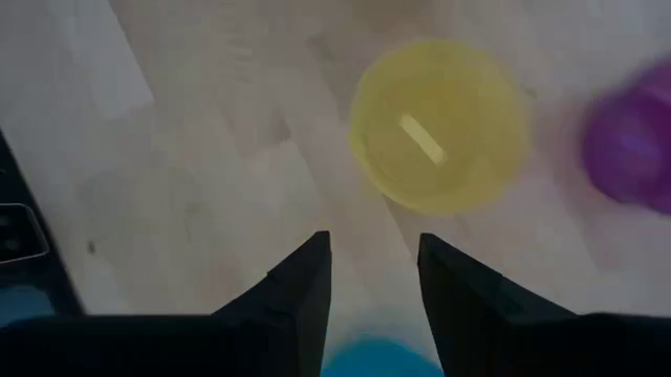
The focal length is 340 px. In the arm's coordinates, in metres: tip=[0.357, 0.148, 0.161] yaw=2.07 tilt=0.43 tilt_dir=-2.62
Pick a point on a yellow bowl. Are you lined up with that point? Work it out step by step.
Yellow bowl: at (440, 124)
Going straight down, the gripper lands at: (353, 227)
Error right in the picture ≈ 0.069 m
Error up in the picture ≈ 0.081 m
Picture right, in the arm's axes = (cos(yaw), sin(yaw)) = (cos(2.07), sin(2.07)) = (-0.479, 0.878)
Picture up, in the arm's axes = (-sin(yaw), cos(yaw)) = (-0.878, -0.479)
Move = error right · picture right + error up · picture up = 0.069 · (-0.479, 0.878) + 0.081 · (-0.878, -0.479) = (-0.104, 0.022) m
Goal = tip + move = (0.357, 0.148) + (-0.104, 0.022) = (0.253, 0.170) m
Length of the move = √((-0.104)² + 0.022²) = 0.106 m
Lined up (within 0.02 m)? 0.106 ≥ 0.02, so no
